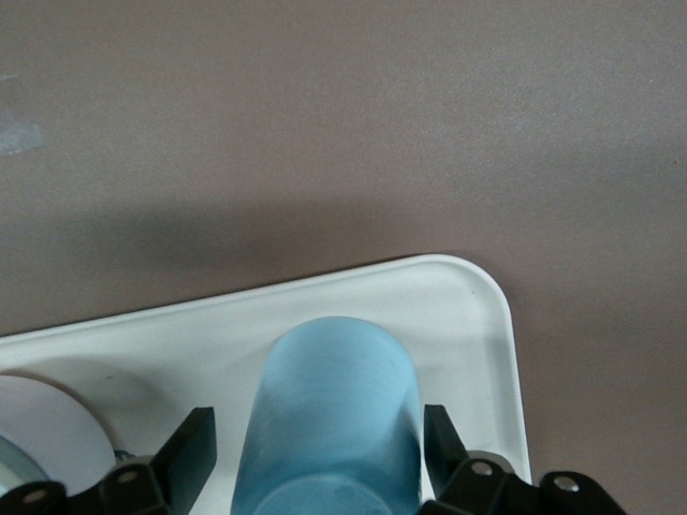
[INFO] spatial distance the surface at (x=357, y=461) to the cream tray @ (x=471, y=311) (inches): 4.0
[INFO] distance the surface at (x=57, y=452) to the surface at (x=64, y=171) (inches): 4.6
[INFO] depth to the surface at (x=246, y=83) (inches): 6.8
